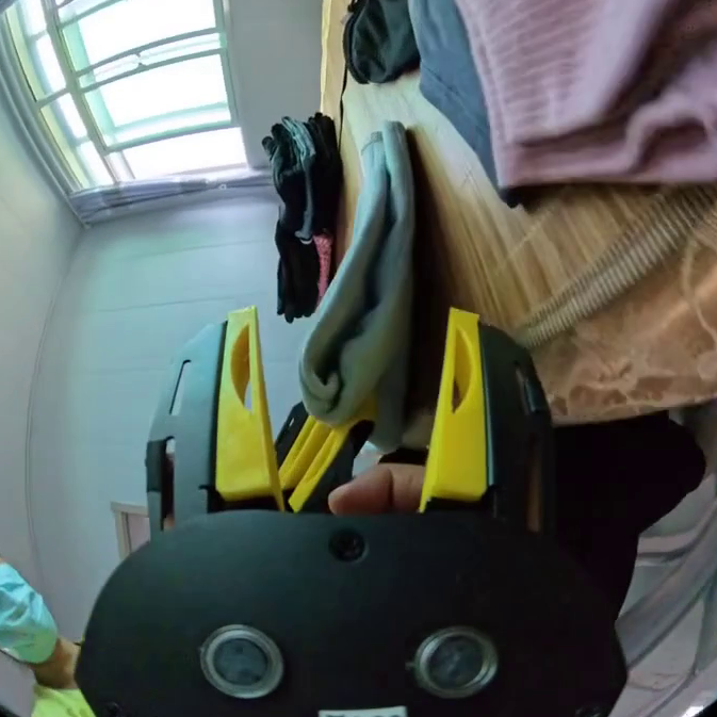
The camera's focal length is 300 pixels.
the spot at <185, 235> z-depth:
1944 mm
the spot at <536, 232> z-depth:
96 mm
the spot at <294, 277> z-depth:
999 mm
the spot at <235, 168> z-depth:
1913 mm
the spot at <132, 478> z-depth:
1417 mm
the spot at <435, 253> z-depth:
192 mm
